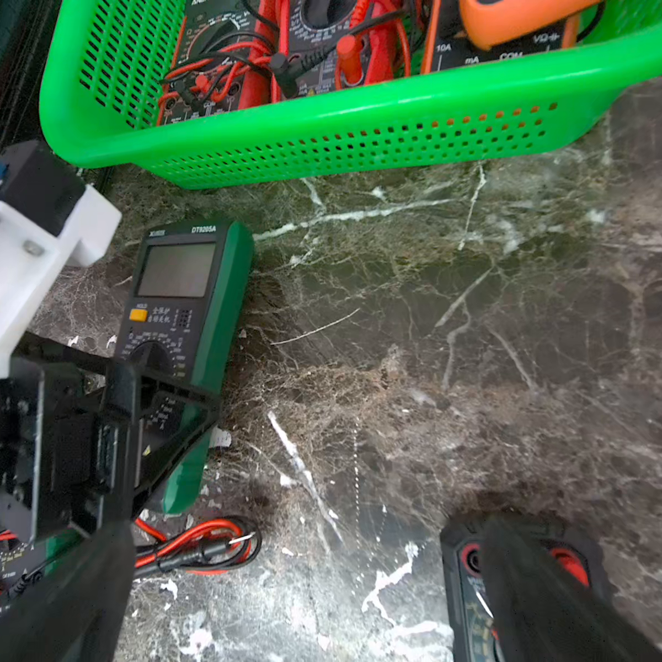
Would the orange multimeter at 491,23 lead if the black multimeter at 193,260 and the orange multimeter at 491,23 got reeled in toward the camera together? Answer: Yes
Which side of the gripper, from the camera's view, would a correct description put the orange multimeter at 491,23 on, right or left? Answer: Right
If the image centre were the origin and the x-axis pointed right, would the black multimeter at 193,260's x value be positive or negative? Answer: Negative
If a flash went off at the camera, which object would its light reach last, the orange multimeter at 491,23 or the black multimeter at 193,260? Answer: The black multimeter
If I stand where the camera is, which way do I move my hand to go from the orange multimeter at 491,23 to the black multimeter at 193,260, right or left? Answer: Left
